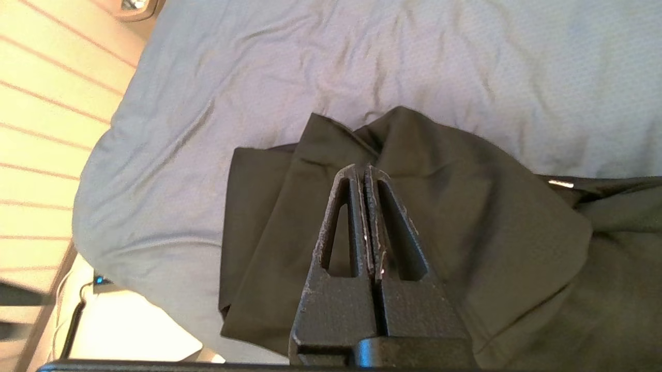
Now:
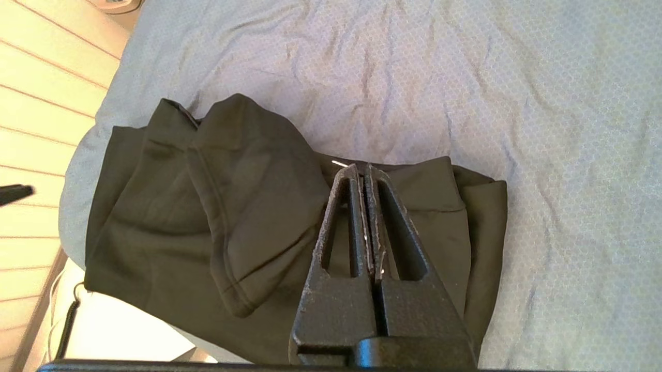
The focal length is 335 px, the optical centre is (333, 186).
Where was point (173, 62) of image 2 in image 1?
[189, 68]
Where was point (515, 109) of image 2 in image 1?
[523, 118]
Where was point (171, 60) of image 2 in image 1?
[187, 66]
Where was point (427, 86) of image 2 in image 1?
[437, 94]
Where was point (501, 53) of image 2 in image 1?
[509, 64]
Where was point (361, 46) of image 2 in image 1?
[372, 55]
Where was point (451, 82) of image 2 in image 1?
[460, 91]
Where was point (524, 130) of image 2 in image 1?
[532, 139]
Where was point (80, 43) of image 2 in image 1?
[95, 48]
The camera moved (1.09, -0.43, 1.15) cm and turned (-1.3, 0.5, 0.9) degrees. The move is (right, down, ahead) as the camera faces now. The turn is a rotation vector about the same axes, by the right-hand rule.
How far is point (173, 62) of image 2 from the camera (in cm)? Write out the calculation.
In image 1: (189, 68)
Lens distortion: small
Corrected for the turn = (189, 68) rotated by (1.3, -0.5, -0.9) degrees = (182, 61)
Parallax in x = 182 - 173 = 9 px, too small to triangulate
Estimated depth ≈ 56.7 cm
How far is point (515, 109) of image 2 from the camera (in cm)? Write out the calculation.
In image 1: (523, 118)
Lens distortion: small
Corrected for the turn = (523, 118) rotated by (1.3, -0.5, -0.9) degrees = (519, 107)
Parallax in x = 519 - 515 = 4 px, too small to triangulate
Estimated depth ≈ 39.8 cm
